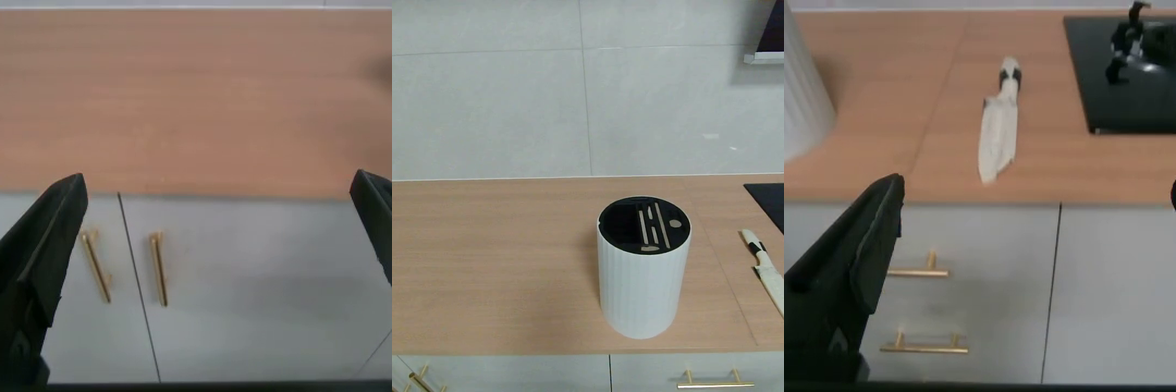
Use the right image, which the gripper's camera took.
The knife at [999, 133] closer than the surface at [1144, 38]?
yep
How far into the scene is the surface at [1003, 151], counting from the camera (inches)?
15.4 inches
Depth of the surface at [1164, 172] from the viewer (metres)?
0.370 metres
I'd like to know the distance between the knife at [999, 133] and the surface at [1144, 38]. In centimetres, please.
35.9 centimetres
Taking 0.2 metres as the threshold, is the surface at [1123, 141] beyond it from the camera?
yep
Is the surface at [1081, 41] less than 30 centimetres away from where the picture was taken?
nope
